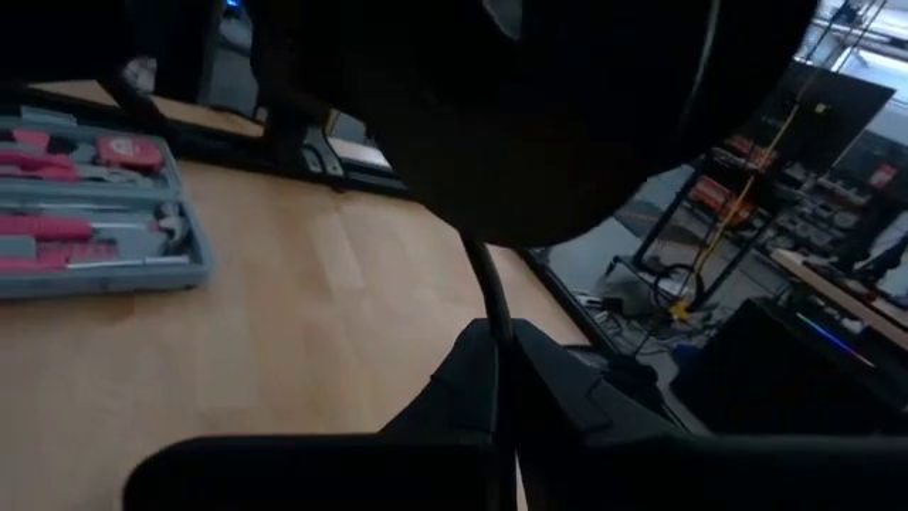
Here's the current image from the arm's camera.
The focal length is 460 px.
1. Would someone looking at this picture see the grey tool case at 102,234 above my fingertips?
Yes.
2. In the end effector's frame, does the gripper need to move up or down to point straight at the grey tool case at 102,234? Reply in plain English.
The gripper should go down.
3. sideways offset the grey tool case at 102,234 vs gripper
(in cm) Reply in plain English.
Roughly 31.6 centimeters left.
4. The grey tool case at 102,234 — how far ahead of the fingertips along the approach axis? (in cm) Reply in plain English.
That'd be 27.6 centimeters.
